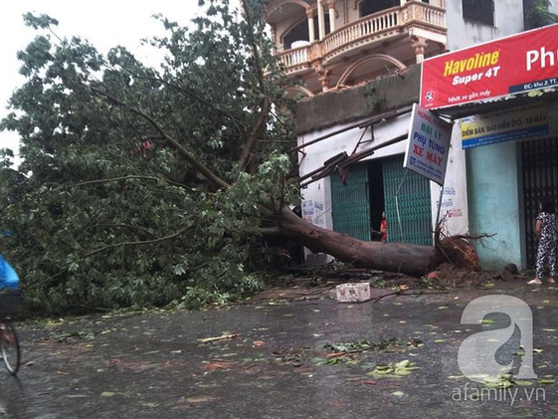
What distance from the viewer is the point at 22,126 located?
11.3m

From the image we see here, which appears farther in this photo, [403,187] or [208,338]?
[403,187]

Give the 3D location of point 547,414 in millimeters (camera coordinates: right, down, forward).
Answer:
(1678, 1280, 3242)

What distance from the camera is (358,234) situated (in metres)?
12.6

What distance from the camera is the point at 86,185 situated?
1007cm

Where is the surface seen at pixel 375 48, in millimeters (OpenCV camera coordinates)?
(4249, -7094, 22925)

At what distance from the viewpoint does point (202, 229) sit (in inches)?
380

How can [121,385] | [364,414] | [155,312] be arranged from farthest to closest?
[155,312], [121,385], [364,414]

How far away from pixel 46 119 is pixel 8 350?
7.02 metres

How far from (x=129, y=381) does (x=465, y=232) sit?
24.8ft

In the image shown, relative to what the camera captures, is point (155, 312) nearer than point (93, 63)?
Yes

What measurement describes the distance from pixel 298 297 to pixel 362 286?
1392 mm

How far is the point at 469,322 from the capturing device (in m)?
6.08

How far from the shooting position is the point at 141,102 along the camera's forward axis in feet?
38.5

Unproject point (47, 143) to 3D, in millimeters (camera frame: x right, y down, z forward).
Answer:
(-5007, -1418, 11327)

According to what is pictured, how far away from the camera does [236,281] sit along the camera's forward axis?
31.2ft

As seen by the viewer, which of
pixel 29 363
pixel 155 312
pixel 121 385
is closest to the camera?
pixel 121 385

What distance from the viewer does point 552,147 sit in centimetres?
952

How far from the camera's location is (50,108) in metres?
11.1

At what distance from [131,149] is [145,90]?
147cm

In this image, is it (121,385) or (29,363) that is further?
(29,363)

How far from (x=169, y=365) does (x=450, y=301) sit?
4386mm

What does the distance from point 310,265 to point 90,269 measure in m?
5.25
